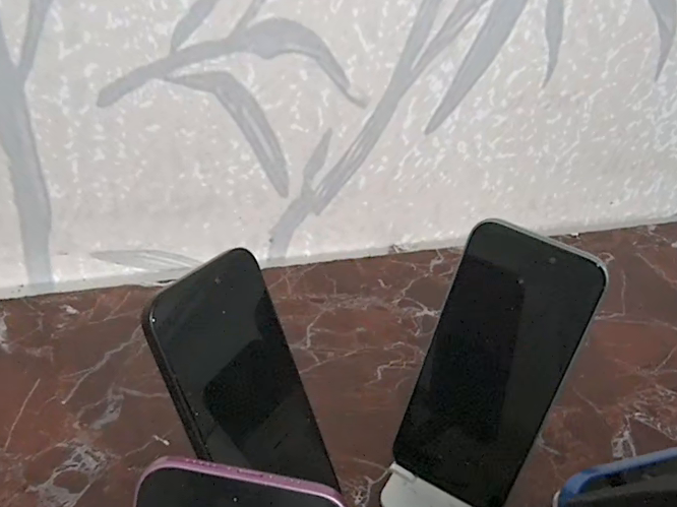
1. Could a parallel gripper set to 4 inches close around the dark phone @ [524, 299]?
yes
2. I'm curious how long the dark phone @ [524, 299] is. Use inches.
Judging from the image, the dark phone @ [524, 299] is about 5.7 inches long.
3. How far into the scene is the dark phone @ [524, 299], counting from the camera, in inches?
Along the camera's viewing axis, the dark phone @ [524, 299] is 13.9 inches out.
